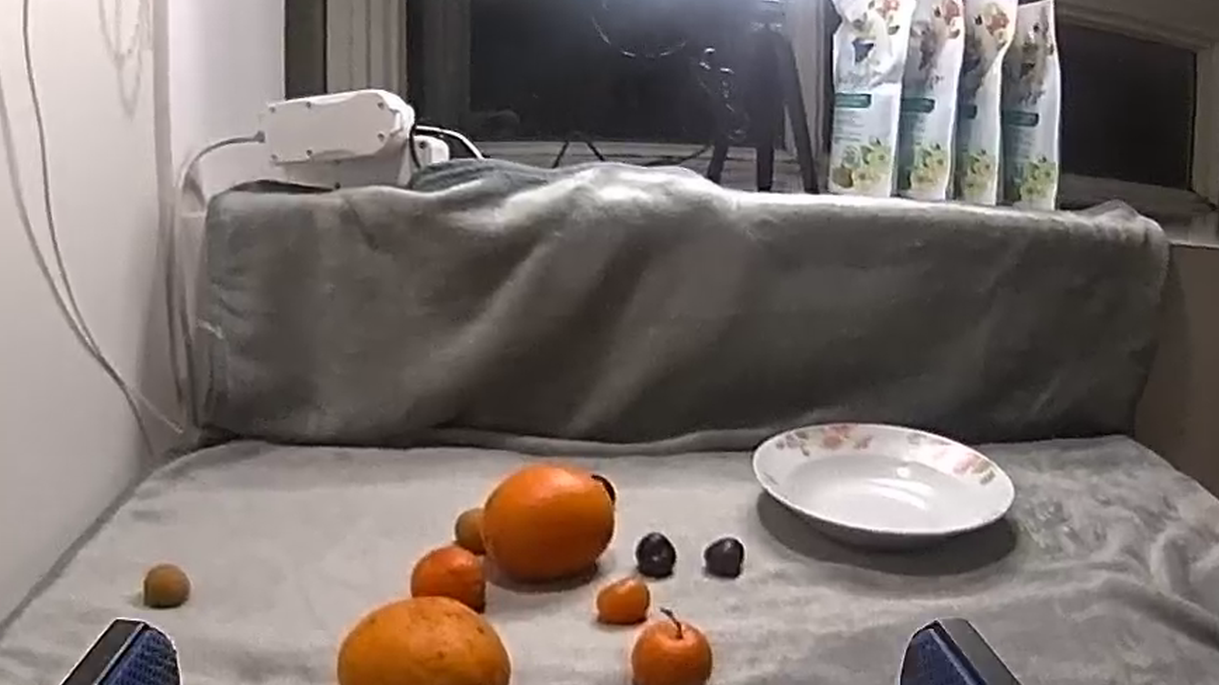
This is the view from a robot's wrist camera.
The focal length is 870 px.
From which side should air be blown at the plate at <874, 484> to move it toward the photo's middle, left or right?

right

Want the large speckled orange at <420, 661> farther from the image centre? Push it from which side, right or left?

right

